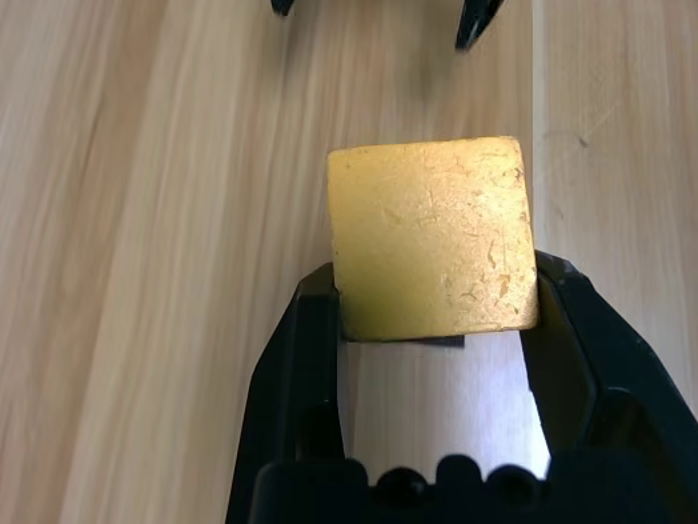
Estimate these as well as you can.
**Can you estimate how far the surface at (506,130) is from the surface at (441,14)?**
Approximately 0.079 m.

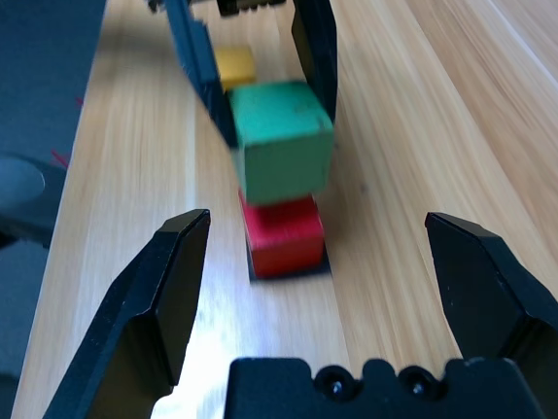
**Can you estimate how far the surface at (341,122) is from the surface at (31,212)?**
Approximately 0.321 m.

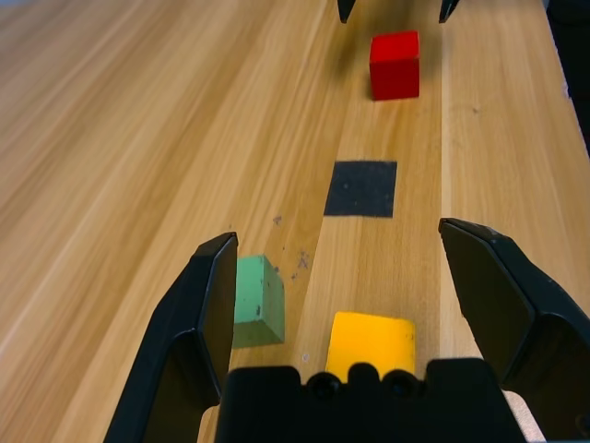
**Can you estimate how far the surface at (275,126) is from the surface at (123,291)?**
Approximately 0.186 m.

